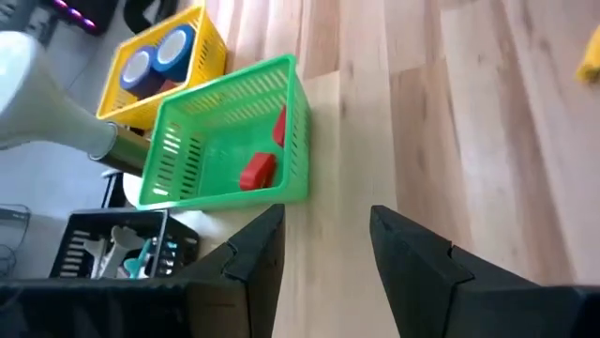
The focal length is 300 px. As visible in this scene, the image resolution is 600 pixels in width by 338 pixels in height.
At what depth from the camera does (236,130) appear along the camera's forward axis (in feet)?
1.062

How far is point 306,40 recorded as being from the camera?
1.071 ft

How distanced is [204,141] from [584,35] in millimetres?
332

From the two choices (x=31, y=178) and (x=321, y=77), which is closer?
(x=321, y=77)

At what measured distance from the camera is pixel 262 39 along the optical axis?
36.4cm

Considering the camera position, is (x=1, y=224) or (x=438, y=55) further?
(x=1, y=224)

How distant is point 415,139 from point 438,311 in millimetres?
185

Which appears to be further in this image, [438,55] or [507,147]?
[438,55]

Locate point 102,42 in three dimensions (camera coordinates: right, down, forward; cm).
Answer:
(-182.4, -118.2, 274.0)

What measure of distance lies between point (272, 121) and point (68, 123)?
6.81 inches

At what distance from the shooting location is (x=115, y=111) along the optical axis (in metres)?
0.344

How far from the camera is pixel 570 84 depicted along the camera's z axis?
0.195 metres

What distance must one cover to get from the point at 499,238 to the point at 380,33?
0.203 m

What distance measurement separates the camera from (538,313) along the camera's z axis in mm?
41

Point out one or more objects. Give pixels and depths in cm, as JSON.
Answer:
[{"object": "green basket", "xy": [230, 141], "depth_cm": 32.3}]

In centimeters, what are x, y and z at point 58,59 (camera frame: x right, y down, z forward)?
(-243.7, -112.6, 299.9)

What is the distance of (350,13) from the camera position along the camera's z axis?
0.310 m

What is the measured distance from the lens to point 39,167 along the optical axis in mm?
2512
